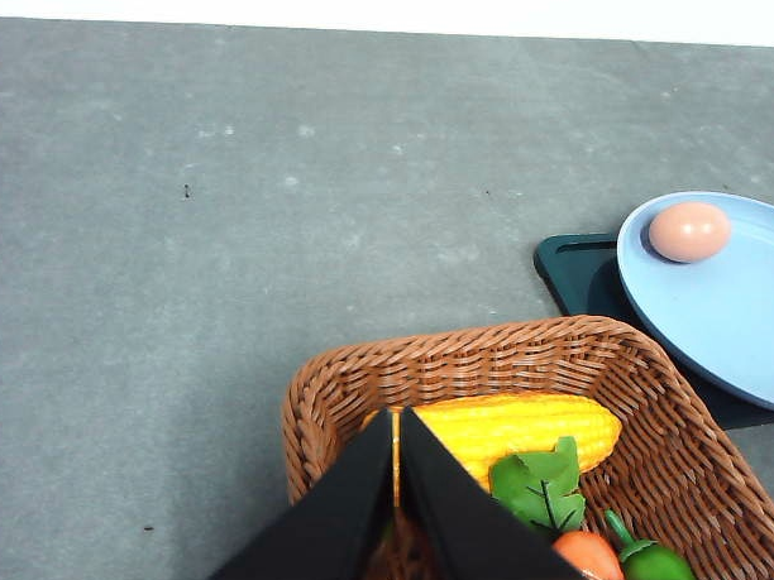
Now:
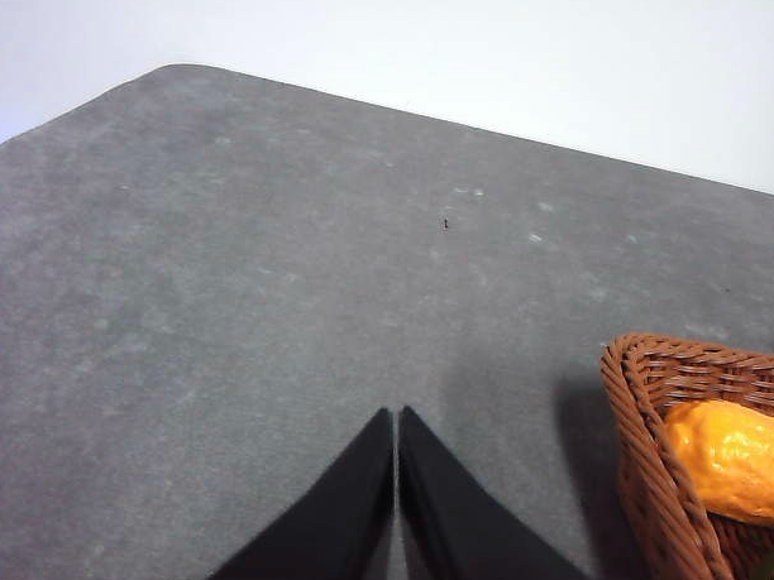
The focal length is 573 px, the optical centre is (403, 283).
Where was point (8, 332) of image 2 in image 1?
out of view
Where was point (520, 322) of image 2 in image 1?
[264, 309]
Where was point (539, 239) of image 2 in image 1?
[295, 182]
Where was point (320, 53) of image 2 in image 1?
out of view
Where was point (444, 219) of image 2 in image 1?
[185, 184]
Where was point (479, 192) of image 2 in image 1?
[230, 130]
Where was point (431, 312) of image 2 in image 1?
[163, 329]
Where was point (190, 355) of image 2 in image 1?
out of view
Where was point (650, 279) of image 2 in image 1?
[410, 203]
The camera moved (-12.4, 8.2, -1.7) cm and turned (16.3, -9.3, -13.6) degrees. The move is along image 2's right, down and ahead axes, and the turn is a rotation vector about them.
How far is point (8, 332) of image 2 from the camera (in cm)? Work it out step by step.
Same point in image 1: out of view, so can't triangulate
Depth ≈ 28.7 cm
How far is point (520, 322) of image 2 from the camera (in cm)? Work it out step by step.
Same point in image 1: (264, 309)
Lens distortion: small
Without the rotation = (264, 309) rotated by (-16.3, 9.3, 13.6) degrees = (333, 451)
Disparity in x = 333 - 520 = -187 px
Pixels from centre = 333 - 403 = -70 px
Depth = (focal length · move right - pixels from centre · move ahead) / disparity = (573 · (-12.4) - (-70) · (-1.7)) / (-187) = (-7105.2 - 119) / (-187) = -7224.2 / (-187) = 38.6 cm
